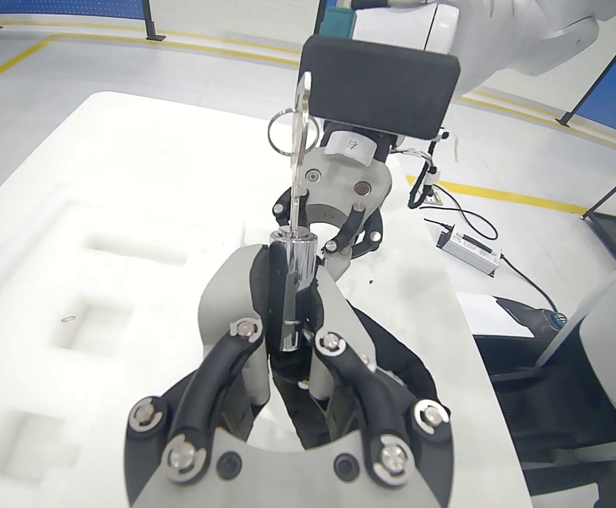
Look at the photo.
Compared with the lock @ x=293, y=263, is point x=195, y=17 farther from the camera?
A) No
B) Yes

B) Yes

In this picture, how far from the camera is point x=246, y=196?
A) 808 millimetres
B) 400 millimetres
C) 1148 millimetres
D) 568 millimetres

B) 400 millimetres

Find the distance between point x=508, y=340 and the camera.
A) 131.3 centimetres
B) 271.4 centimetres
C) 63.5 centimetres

C) 63.5 centimetres

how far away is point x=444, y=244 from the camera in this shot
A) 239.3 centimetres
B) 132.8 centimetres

B) 132.8 centimetres

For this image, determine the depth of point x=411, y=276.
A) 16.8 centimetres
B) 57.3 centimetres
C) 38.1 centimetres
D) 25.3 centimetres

C) 38.1 centimetres

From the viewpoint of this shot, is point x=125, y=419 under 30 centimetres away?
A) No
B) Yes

B) Yes

